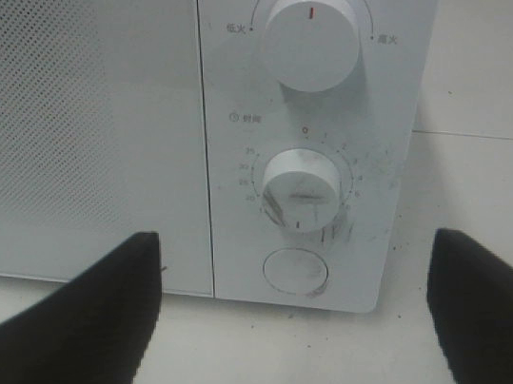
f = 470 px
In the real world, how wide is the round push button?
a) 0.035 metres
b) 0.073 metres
a
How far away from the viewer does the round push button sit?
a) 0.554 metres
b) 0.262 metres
b
